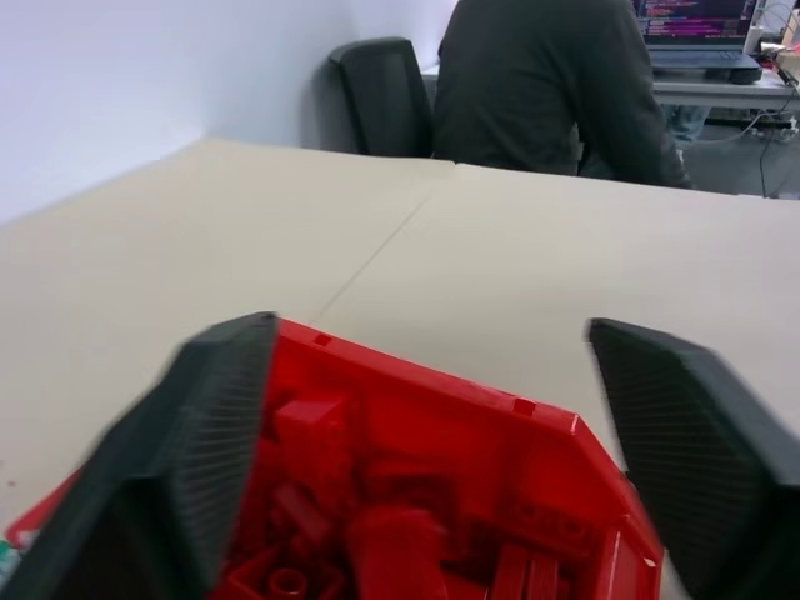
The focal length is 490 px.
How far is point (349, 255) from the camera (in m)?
0.445
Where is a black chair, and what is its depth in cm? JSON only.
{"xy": [381, 94], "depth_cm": 103.1}
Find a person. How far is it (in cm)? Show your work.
Location: (538, 76)
Edges: (439, 75), (653, 94)
Size in the image = √((653 - 439)² + (94 - 75)²) = 215 px
Actual size ≈ 36.9 cm
Distance from the camera = focal length × actual size / size in the image = 490 × 36.9 / 215 = 84.1 cm
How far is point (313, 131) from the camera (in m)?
0.902
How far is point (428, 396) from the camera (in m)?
0.194
